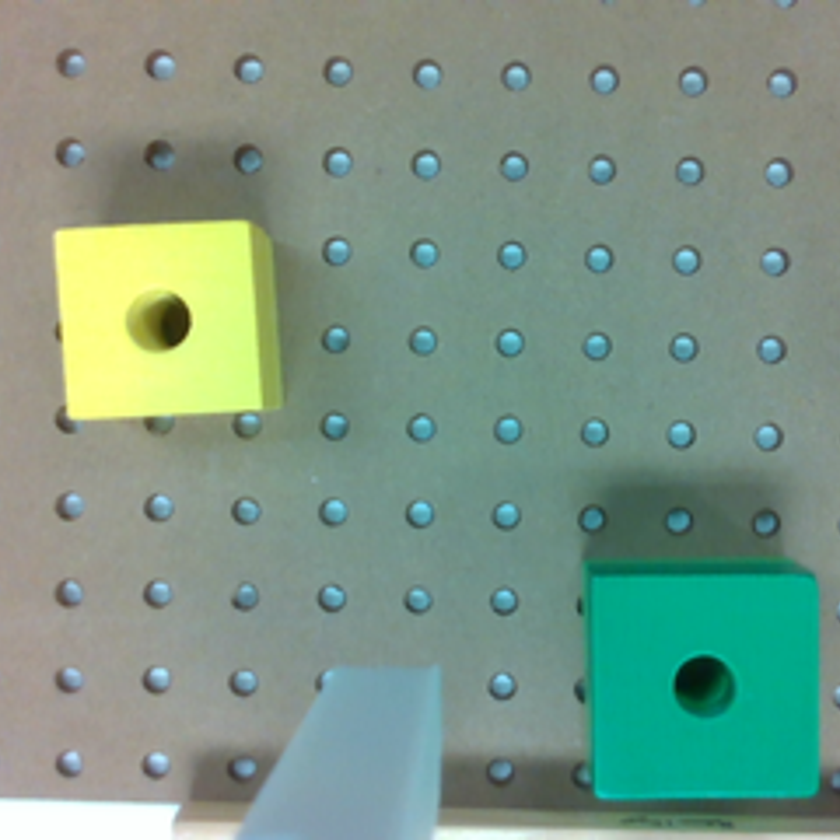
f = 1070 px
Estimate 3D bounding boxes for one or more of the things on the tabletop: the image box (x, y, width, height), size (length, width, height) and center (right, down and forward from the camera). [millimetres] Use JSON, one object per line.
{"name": "yellow block", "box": [56, 220, 228, 200], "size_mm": [51, 48, 30], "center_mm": [-63, -26, 291]}
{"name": "green block", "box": [584, 560, 235, 242], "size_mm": [59, 58, 31], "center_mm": [73, 66, 286]}

